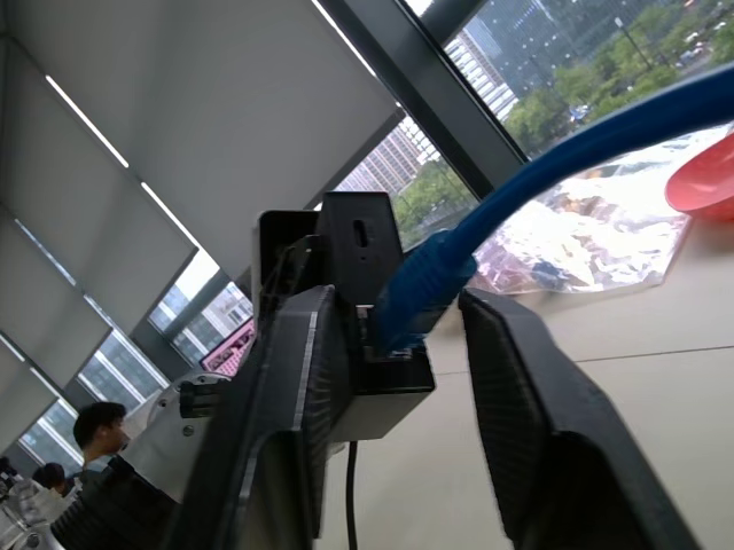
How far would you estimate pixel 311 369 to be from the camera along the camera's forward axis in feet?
0.225

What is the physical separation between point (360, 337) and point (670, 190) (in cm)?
45.1

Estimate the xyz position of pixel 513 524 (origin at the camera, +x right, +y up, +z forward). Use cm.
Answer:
(2.3, -3.9, 6.9)

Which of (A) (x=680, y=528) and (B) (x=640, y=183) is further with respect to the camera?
(B) (x=640, y=183)

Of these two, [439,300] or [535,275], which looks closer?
[439,300]

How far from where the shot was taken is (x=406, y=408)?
11.4 cm

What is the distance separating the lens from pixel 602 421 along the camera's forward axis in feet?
0.197

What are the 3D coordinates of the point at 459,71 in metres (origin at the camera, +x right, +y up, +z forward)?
(0.245, 0.508, 1.127)

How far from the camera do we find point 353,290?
0.112m

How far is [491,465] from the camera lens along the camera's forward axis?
76 millimetres

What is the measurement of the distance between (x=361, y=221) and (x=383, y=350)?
3.7cm

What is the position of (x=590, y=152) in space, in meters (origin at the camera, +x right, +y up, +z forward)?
(0.031, 0.017, 0.061)

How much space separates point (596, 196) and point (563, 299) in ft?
0.467

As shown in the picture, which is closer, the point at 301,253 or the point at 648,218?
the point at 301,253

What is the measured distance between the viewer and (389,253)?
0.392ft

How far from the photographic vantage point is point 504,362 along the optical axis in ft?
0.234

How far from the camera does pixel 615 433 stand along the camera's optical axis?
2.34 inches

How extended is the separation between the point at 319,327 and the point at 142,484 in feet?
0.585

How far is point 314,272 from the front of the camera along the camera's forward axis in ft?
0.441

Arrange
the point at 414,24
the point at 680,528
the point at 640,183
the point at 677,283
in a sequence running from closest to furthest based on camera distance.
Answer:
the point at 680,528
the point at 677,283
the point at 640,183
the point at 414,24

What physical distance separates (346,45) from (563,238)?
0.800 metres

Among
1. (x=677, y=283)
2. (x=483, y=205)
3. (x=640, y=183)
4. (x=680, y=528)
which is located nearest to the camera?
(x=680, y=528)
